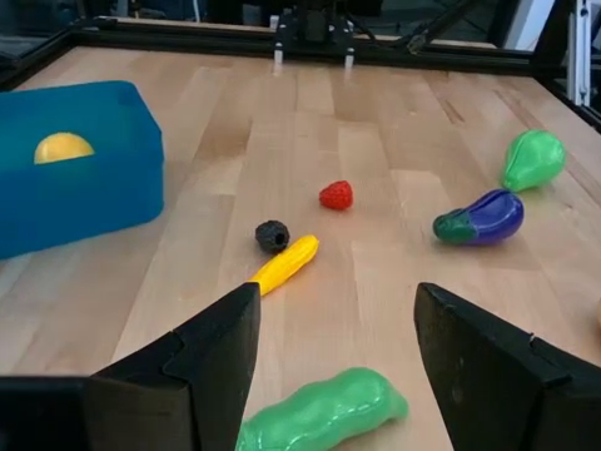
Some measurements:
Prompt: Which is farther from the spot the photo was taken from, the surface at (75, 134) or the surface at (160, 317)?
Response: The surface at (75, 134).

Prompt: What's the z-distance of the surface at (428, 253) from the camera?
Response: 300 millimetres.

Prompt: How far does the camera sit from the surface at (566, 212)?
Response: 352 millimetres.

Prompt: how far the surface at (523, 83) from the surface at (172, 253)
Response: 586 millimetres.

Prompt: Tell me how far into the scene the surface at (517, 171) sits, measured from the camera.
Response: 359 millimetres.

